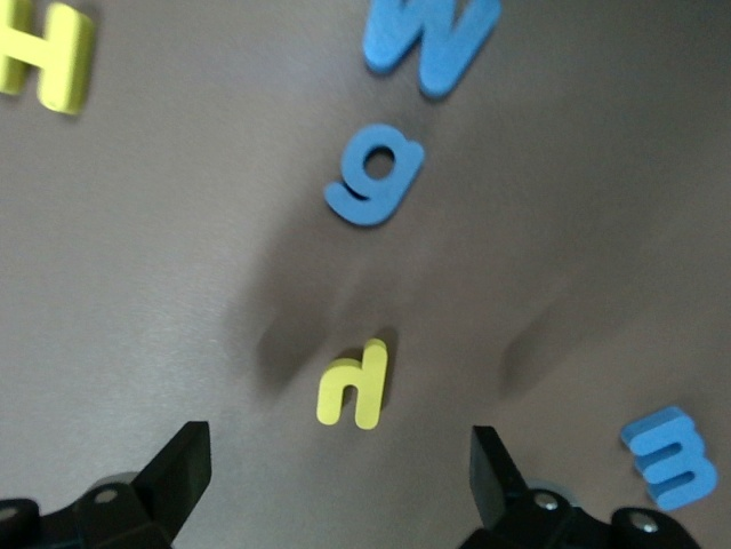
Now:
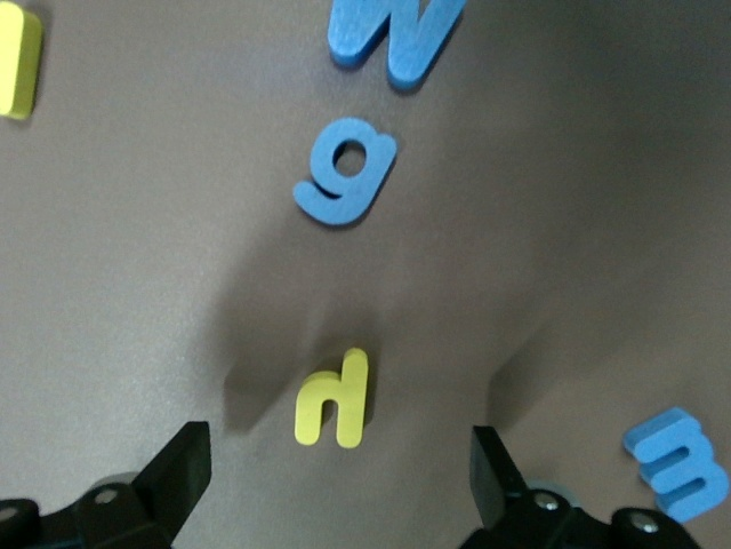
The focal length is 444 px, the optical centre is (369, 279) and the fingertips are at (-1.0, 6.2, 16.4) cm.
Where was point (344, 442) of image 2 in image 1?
[362, 423]
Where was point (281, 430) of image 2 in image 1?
[304, 409]
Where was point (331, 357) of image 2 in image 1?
[353, 345]
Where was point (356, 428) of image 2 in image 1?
[374, 411]
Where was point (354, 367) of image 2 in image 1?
[374, 357]
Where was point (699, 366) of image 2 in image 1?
[697, 368]
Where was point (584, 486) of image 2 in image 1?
[580, 474]
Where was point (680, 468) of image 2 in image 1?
[672, 461]
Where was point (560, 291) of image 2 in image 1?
[568, 289]
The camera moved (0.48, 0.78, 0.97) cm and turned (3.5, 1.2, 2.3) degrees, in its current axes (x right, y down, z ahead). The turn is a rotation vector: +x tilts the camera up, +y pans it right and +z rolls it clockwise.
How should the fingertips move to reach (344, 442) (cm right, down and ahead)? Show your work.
Match in image 1: (362, 423)
Lens distortion: small
Without the rotation = (362, 423) rotated by (-3.5, -1.2, -2.3) degrees = (359, 454)
Disparity in x = 359 - 344 = 15 px
Pixels from centre = 359 - 369 = -10 px
Depth = (focal length × move right - pixels from centre × move ahead) / disparity = (444 × 0.48 - (-10) × 0.97) / 15 = (213.12 - (-9.7)) / 15 = 222.82 / 15 = 14.9 cm
Right of the camera = (x - centre x) × depth / focal length = (344 - 369) × 14.9 / 444 = -0.8 cm
Down from the camera = (y - centre y) × depth / focal length = (442 - 279) × 14.9 / 444 = 5.5 cm
Offset = (right, down, depth) - fingertips = (-0.8, 5.5, 14.9) - (-1.0, 6.2, 16.4) = (0.2, -0.7, -1.5) cm
Between the fingers? yes
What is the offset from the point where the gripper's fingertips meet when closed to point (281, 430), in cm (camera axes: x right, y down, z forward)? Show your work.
Match in image 1: (304, 409)
Lens distortion: small
Without the rotation = (304, 409) rotated by (-3.5, -1.2, -2.3) degrees = (299, 442)
Disparity in x = 299 - 281 = 18 px
Pixels from centre = 299 - 369 = -70 px
Depth = (focal length × move right - pixels from centre × move ahead) / disparity = (444 × 0.48 - (-70) × 0.97) / 18 = (213.12 - (-67.9)) / 18 = 281.02 / 18 = 15.6 cm
Right of the camera = (x - centre x) × depth / focal length = (281 - 369) × 15.6 / 444 = -3.1 cm
Down from the camera = (y - centre y) × depth / focal length = (430 - 279) × 15.6 / 444 = 5.3 cm
Offset = (right, down, depth) - fingertips = (-3.1, 5.3, 15.6) - (-1.0, 6.2, 16.4) = (-2.1, -0.9, -0.8) cm
Between the fingers? maybe
